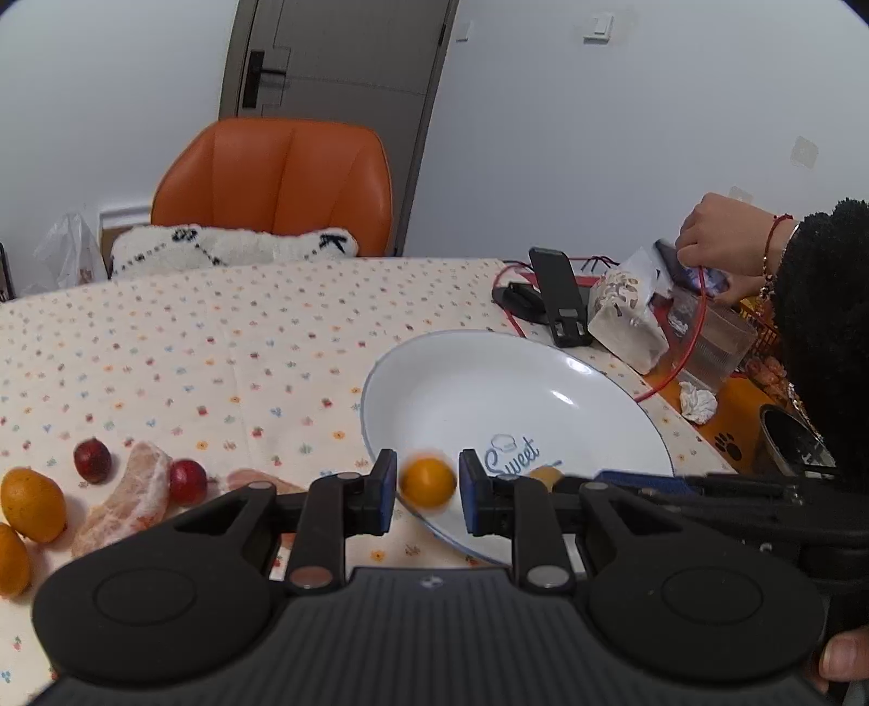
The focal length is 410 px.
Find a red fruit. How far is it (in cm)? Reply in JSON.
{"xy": [188, 481], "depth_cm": 17.5}
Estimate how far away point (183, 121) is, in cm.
109.5
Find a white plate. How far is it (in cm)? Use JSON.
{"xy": [502, 395], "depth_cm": 30.3}
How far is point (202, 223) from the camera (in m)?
0.65
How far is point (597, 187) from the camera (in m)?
0.94
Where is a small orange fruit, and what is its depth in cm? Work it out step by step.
Pixel: (427, 484)
Opposite edges: (427, 457), (427, 508)
Span in the image = 508 - 457 = 51 px
Real span ≈ 1.8 cm
Distance = focal length * real span / span in the image = 410 * 1.8 / 51 = 14.5 cm
